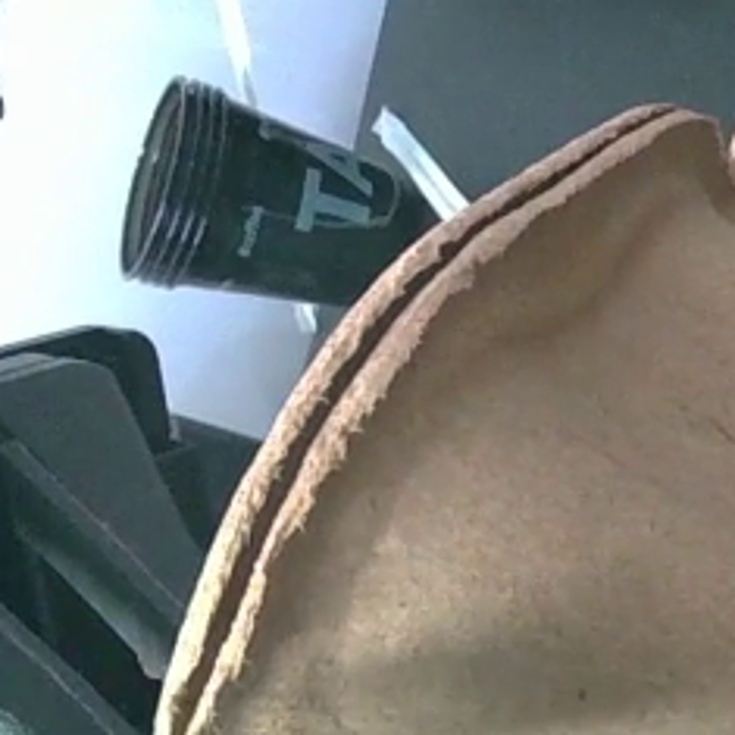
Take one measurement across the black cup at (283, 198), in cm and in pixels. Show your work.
Actual size ≈ 6.9 cm
Opposite edges: (253, 292), (305, 135)
Size in pixels = √((305 − 253)² + (292 − 135)²) = 165 px
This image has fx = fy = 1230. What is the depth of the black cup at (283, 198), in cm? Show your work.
Distance = focal length × actual size / size in pixels = 1230 × 6.9 / 165 = 51.4 cm
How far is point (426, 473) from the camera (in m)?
0.102
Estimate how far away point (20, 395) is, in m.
0.161
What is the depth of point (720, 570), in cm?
10.7
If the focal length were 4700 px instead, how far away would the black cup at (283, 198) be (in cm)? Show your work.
Distance = focal length × actual size / size in pixels = 4700 × 6.9 / 165 = 196.5 cm
